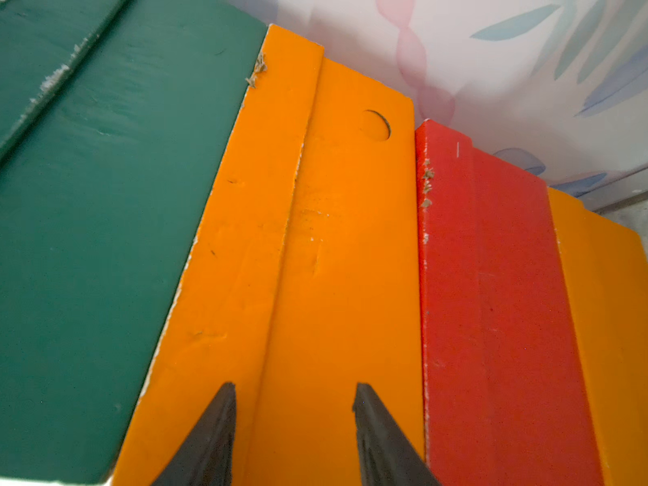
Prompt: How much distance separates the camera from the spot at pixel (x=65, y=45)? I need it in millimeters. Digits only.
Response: 124

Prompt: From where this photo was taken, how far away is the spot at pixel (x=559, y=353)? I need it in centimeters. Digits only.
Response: 18.0

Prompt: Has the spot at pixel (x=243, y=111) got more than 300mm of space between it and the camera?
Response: no

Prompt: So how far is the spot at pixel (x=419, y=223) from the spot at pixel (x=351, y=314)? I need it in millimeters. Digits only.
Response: 72

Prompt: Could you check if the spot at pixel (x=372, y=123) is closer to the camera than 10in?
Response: yes

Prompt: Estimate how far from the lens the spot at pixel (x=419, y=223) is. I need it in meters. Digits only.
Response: 0.172

